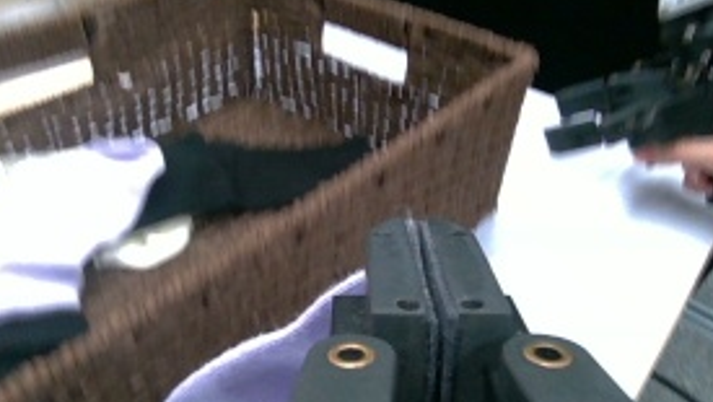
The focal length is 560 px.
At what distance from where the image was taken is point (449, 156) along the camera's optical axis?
12.13 inches

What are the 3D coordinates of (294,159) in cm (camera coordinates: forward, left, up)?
(43.3, 4.8, 3.1)

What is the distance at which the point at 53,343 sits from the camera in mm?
274

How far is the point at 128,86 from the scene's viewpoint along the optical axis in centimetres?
42.2

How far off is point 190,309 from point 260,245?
0.034 metres

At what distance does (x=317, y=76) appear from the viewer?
470 mm

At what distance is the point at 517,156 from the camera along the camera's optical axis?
0.490 metres

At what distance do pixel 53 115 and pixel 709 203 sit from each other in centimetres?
50.2

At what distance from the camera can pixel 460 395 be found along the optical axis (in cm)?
7.8

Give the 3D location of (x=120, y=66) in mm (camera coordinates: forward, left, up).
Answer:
(412, 172, 98)

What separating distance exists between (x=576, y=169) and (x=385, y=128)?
171 millimetres

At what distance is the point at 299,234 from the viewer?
8.69 inches

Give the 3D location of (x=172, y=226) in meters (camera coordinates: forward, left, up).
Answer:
(0.357, 0.118, -0.017)

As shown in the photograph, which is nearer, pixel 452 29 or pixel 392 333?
pixel 392 333

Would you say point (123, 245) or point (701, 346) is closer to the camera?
point (123, 245)

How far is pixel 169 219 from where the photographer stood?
353 millimetres

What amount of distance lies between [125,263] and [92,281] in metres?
0.022

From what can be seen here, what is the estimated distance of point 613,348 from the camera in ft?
1.066

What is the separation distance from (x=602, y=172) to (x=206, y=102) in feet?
1.130

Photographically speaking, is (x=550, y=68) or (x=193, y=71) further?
(x=550, y=68)

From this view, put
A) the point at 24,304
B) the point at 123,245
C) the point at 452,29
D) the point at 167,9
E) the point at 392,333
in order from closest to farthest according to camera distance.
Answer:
the point at 392,333 < the point at 24,304 < the point at 123,245 < the point at 452,29 < the point at 167,9

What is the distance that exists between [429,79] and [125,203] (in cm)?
22.1

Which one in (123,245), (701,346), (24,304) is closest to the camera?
(24,304)
